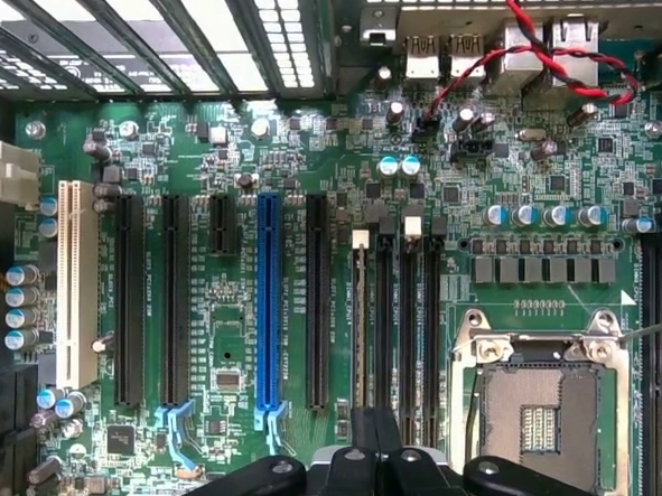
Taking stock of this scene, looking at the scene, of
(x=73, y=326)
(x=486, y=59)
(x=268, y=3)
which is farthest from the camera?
(x=73, y=326)

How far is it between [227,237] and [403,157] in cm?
8.3

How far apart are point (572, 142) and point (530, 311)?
0.248ft

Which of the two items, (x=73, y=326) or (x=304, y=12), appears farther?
(x=73, y=326)

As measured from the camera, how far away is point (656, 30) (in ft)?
0.554

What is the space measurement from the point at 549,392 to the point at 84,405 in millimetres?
203

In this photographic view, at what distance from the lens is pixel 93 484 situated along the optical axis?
0.630 feet

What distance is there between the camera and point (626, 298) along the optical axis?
0.187 meters

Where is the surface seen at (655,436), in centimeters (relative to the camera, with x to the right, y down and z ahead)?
(13.9, 8.0, 18.3)

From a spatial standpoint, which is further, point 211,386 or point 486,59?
point 211,386

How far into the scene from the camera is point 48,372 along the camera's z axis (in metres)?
0.193

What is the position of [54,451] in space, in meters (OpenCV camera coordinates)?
(-0.122, 0.090, 0.194)

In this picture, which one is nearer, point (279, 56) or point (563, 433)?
point (279, 56)

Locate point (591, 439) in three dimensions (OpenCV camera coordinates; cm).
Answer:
(11.2, 8.2, 18.5)

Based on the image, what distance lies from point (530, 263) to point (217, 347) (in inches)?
5.45

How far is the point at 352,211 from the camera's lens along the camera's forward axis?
192 mm

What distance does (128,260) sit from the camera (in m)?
0.187

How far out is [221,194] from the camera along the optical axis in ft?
0.606

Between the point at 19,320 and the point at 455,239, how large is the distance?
7.46 inches

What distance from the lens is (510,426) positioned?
0.186 meters

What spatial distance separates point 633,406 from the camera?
18.6 cm

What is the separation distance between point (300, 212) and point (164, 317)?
75 mm

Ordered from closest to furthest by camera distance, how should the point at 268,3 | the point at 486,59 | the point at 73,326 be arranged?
the point at 268,3 → the point at 486,59 → the point at 73,326
